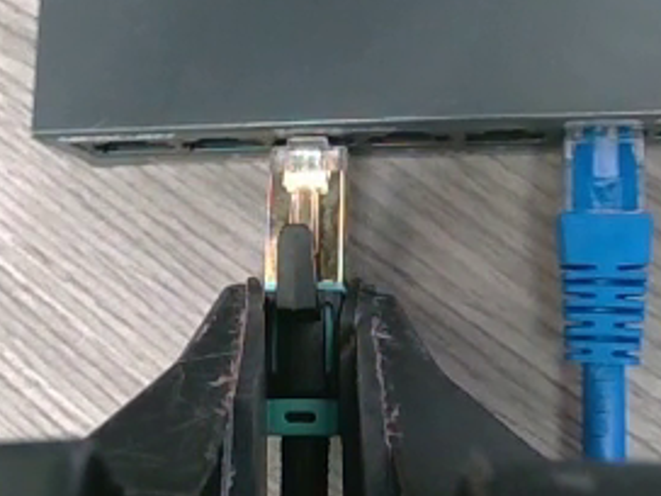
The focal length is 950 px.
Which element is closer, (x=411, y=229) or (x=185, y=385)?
(x=185, y=385)

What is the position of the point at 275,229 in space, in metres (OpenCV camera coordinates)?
(-0.008, -0.003, 0.138)

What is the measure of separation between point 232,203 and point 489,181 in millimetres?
43

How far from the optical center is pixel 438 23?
0.443 feet

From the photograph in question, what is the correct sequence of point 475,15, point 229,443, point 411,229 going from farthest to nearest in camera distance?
point 411,229 → point 475,15 → point 229,443

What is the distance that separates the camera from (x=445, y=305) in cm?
15.5

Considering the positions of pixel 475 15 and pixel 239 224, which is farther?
pixel 239 224

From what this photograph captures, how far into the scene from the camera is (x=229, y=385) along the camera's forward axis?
0.10m

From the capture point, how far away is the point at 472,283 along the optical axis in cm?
15.5

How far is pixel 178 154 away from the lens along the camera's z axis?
16.1 centimetres

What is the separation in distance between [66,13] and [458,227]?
7.0 centimetres

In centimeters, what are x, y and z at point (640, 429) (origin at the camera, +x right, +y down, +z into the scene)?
(4.8, 2.8, 14.9)

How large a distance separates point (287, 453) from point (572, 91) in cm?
6.3

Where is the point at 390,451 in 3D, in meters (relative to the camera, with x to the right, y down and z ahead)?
(0.005, 0.018, 0.086)

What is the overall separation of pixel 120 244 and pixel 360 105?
53 mm

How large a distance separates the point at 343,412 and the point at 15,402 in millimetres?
67

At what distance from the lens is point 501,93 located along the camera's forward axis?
133 millimetres

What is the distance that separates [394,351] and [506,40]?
0.05 metres

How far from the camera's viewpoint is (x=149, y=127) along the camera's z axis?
13.9 centimetres

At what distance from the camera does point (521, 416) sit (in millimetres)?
151

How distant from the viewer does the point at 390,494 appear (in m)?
0.08

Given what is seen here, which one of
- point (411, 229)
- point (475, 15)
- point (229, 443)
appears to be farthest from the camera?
point (411, 229)
